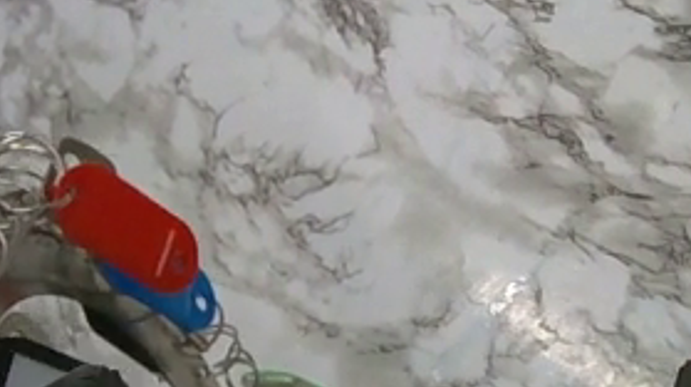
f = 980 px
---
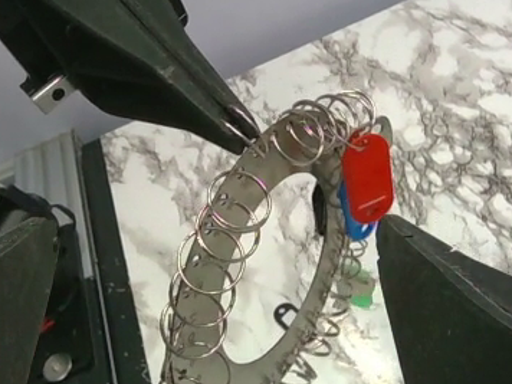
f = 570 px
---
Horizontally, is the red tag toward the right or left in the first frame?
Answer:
Left.
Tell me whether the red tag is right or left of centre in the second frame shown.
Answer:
Right.
